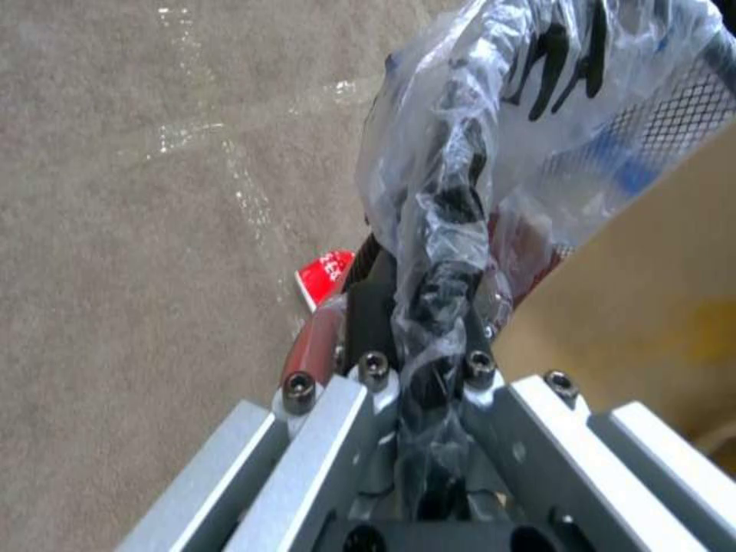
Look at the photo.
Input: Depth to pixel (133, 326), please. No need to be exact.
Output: 44 centimetres.
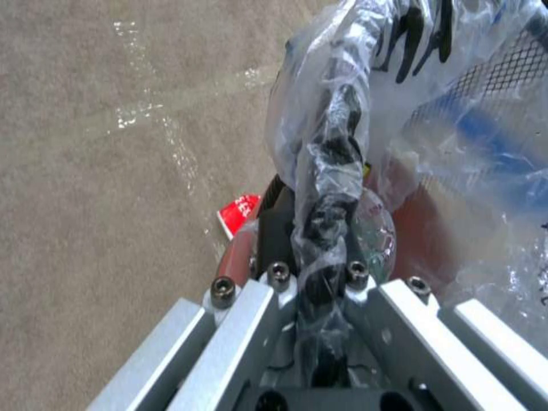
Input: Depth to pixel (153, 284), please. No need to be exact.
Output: 47 centimetres.
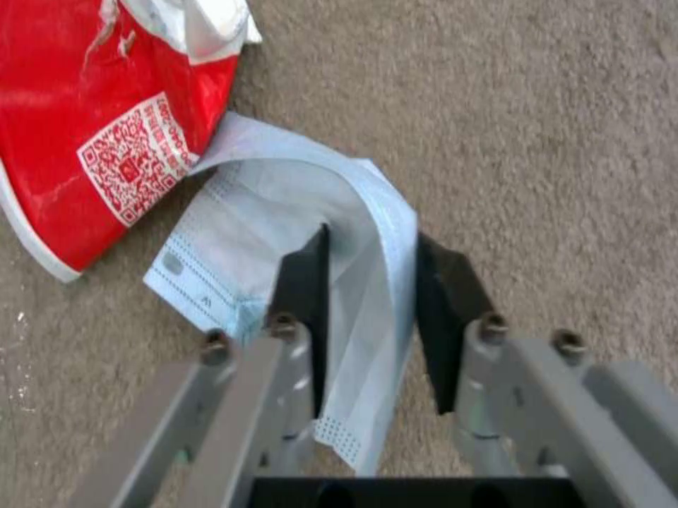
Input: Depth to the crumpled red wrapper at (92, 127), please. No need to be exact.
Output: 12 centimetres.
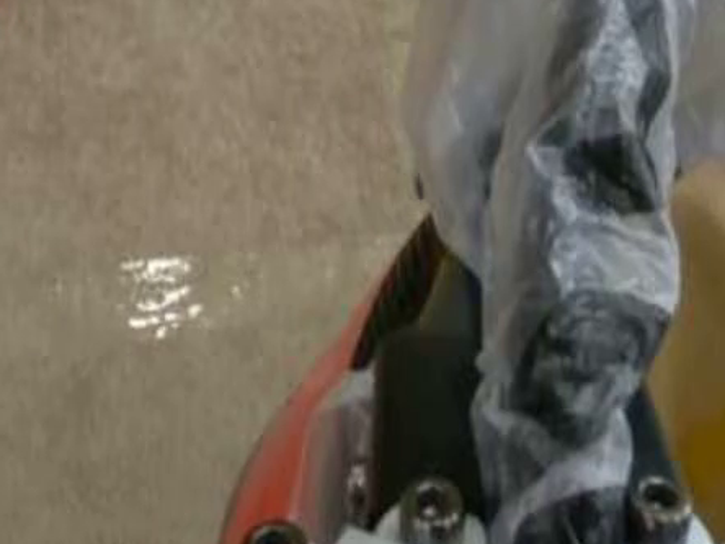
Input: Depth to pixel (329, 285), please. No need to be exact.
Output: 59 centimetres.
